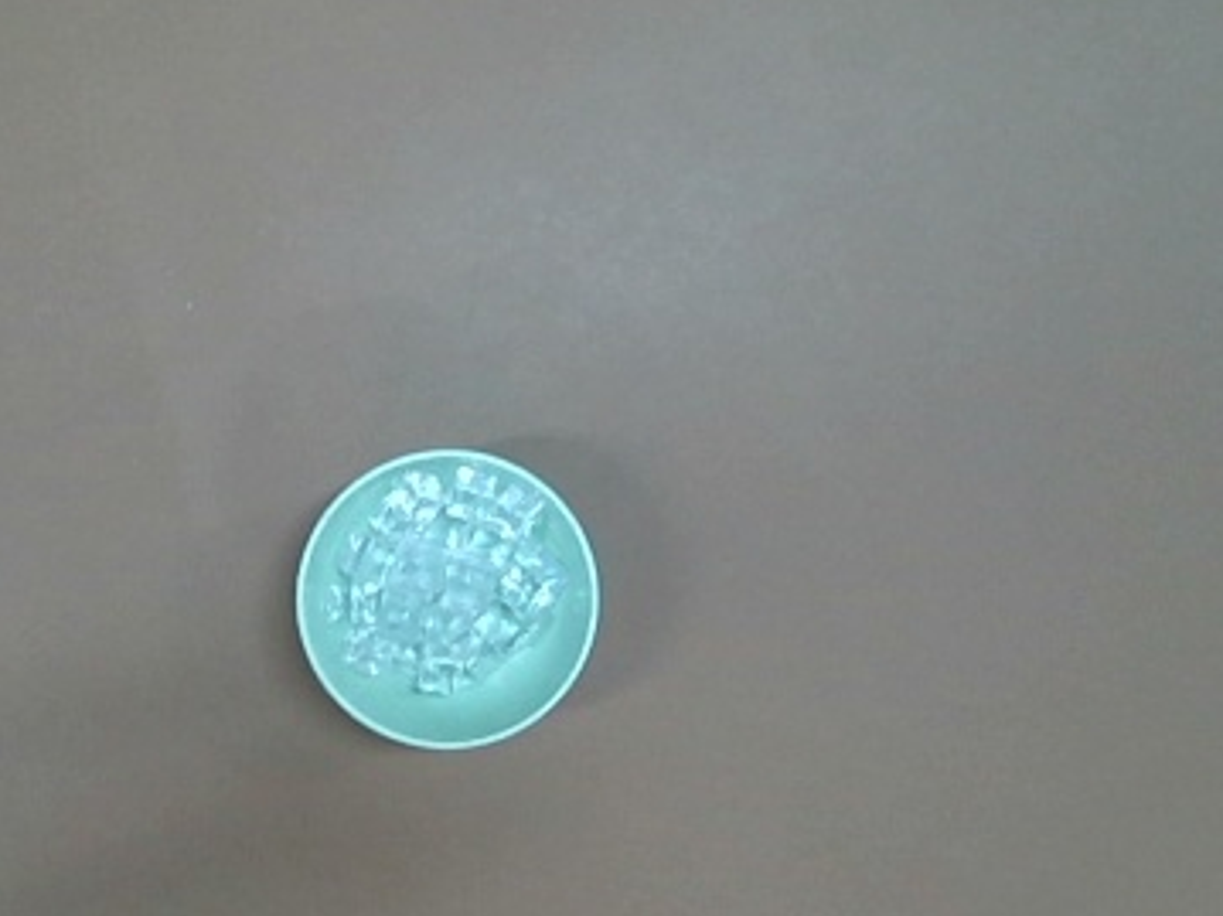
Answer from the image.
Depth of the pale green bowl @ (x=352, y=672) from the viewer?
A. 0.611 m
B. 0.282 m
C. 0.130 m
A.
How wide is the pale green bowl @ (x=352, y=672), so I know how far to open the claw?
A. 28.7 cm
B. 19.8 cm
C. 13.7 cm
C.
